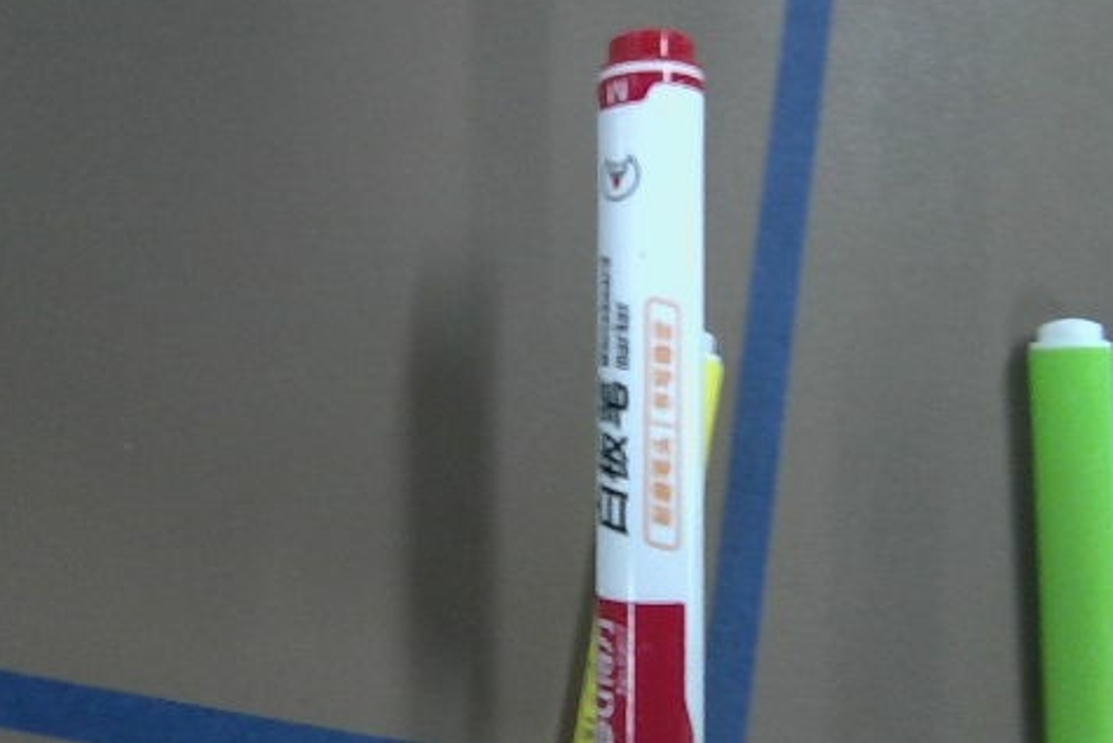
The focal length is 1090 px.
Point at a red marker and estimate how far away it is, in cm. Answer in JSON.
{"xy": [650, 289], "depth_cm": 13.6}
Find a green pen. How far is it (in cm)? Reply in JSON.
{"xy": [1071, 359], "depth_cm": 21.2}
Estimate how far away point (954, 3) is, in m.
0.232
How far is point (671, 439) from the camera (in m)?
0.135
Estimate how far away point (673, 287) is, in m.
0.136
